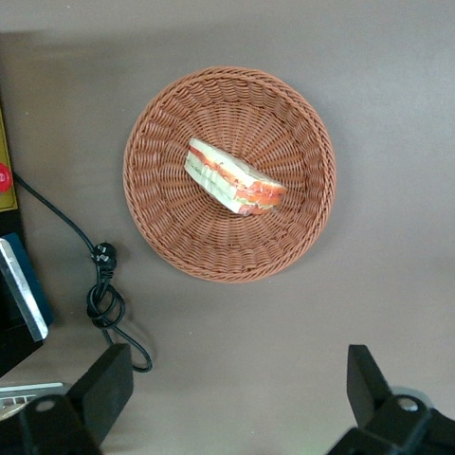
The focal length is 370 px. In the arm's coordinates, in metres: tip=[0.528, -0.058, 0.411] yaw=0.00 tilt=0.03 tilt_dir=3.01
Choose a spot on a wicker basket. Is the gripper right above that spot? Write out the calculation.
Wicker basket: pixel (241, 109)
Going straight down, the gripper lands at: (269, 224)
Gap right in the image ≈ -0.038 m
Gap up in the image ≈ 0.168 m
Image right, in the arm's axes = (cos(yaw), sin(yaw)) = (cos(0.00), sin(0.00)) = (1.000, 0.000)
Image up, in the arm's axes = (-sin(yaw), cos(yaw)) = (0.000, 1.000)
Move = gap right × image right + gap up × image up = -0.038 × (1.000, 0.000) + 0.168 × (0.000, 1.000) = (-0.038, 0.168) m
Target = tip + move = (0.528, -0.058) + (-0.038, 0.168) = (0.490, 0.110) m
Length of the move = √((-0.038)² + 0.168²) = 0.172 m
Lined up (within 0.02 m)? 0.172 ≥ 0.02, so no
